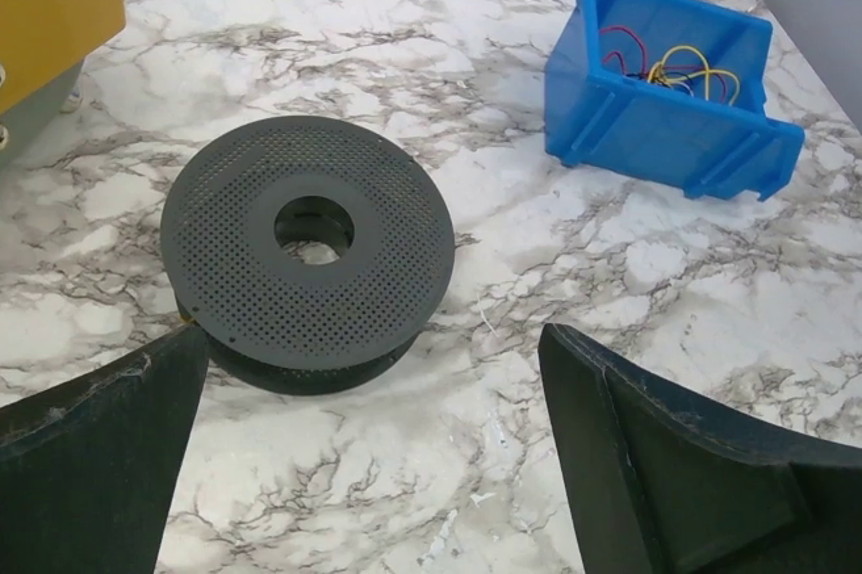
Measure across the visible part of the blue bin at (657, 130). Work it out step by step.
Actual span: about 17.7 cm
Opposite edges: (651, 180), (705, 1)
Span in pixels = sqrt((705 - 651)^2 + (180 - 1)^2) = 187 px
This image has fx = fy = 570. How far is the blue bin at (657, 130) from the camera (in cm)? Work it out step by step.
Distance = focal length * actual span / span in pixels = 570 * 17.7 / 187 = 54.0 cm
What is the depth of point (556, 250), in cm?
51.0
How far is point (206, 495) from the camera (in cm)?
36.0
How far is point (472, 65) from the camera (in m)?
0.60
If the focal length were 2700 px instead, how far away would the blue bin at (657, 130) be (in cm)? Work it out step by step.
Distance = focal length * actual span / span in pixels = 2700 * 17.7 / 187 = 255.6 cm
